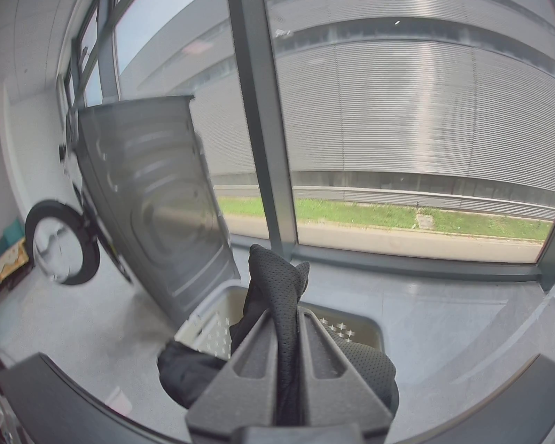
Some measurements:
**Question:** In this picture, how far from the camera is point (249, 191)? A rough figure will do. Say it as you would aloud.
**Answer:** thirty-eight inches

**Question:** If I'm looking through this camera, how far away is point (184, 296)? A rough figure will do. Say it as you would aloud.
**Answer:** twenty-two inches

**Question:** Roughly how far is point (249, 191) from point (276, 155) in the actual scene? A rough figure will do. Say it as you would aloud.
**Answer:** thirteen inches

